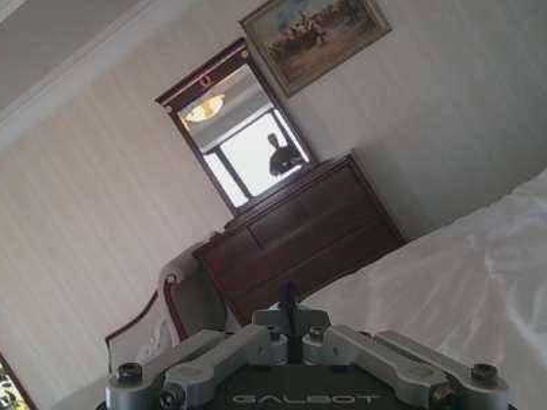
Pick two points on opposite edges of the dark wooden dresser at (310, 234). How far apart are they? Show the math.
Physical size: about 113.1 cm
Edges: (219, 291), (375, 195)
Apparent size = sqrt((375 - 219)^2 + (291 - 195)^2) = 183 px
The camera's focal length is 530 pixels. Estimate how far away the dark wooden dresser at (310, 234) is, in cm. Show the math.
Depth = focal length * physical size / apparent size = 530 * 113.1 / 183 = 327.6 cm
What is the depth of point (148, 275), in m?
3.945
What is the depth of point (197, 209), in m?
3.806
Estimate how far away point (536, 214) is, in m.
1.274
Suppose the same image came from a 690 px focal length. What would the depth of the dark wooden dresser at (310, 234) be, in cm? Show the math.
Depth = focal length * physical size / apparent size = 690 * 113.1 / 183 = 426.4 cm
